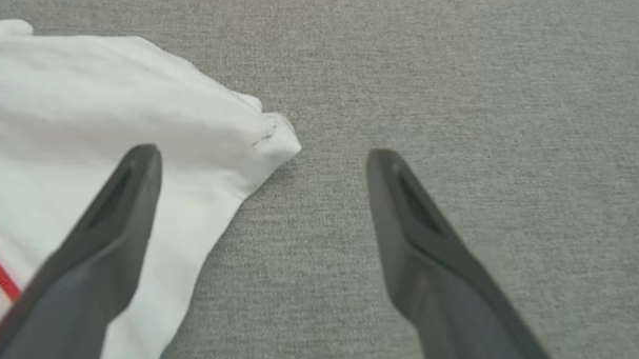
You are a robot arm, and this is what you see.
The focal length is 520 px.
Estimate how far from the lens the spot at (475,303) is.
0.077 meters.
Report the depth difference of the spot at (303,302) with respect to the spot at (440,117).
-0.044 meters.
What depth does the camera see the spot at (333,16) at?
0.226 meters.
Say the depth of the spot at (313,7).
0.226 meters.
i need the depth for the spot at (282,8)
0.223 meters.
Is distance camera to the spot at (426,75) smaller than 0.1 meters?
No.
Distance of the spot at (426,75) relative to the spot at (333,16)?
0.048 meters.
